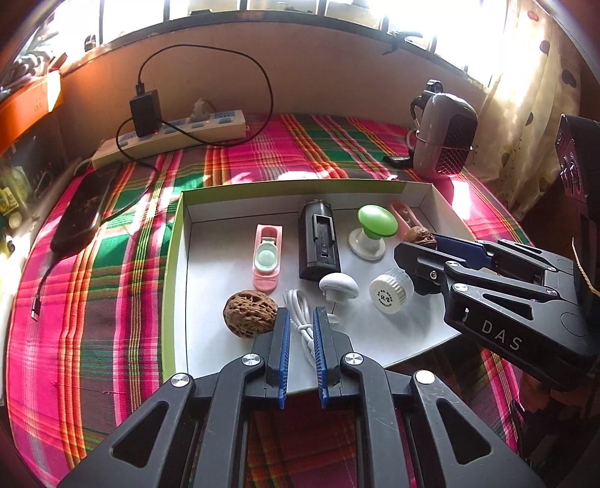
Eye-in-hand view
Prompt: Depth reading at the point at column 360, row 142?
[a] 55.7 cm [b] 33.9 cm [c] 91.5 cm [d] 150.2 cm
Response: b

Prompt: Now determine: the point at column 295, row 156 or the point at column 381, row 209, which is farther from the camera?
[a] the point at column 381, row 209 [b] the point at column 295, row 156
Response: b

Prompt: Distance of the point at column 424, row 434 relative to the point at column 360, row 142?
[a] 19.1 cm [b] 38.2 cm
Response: b

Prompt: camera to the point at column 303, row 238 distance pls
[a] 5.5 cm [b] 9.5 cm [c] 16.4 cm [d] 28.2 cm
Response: c

